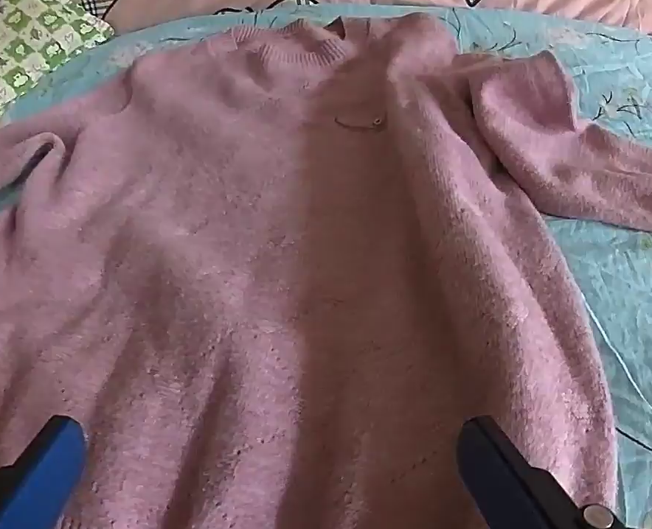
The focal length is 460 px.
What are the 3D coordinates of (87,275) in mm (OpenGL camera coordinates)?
(-132, -5, -225)

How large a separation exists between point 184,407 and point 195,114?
0.903 ft

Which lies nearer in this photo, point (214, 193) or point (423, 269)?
point (423, 269)

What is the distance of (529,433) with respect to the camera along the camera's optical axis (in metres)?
0.132

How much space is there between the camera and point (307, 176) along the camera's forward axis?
0.992ft

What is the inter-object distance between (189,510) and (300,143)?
0.854 feet

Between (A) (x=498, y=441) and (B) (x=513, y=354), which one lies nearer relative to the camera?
(A) (x=498, y=441)

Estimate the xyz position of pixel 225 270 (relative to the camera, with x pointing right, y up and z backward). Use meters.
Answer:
(-0.054, -0.003, -0.240)

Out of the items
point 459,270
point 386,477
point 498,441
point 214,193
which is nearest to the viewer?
point 498,441

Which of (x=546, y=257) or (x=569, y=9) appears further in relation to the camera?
(x=569, y=9)

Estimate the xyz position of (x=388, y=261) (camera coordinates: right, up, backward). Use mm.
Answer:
(33, 2, -239)

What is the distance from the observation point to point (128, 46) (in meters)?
0.541

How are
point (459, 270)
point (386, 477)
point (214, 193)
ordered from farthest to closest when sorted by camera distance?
point (214, 193), point (459, 270), point (386, 477)

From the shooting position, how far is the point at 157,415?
176 millimetres

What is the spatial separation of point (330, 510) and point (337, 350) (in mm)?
75

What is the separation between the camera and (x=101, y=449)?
16.2cm

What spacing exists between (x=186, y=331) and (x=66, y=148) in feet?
0.811

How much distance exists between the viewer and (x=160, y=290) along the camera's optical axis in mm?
226

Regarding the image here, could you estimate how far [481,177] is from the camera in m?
0.256

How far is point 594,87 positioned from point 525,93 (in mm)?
167

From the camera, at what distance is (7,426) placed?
0.513 feet

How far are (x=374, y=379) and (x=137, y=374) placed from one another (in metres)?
0.107

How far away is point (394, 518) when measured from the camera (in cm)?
14.2
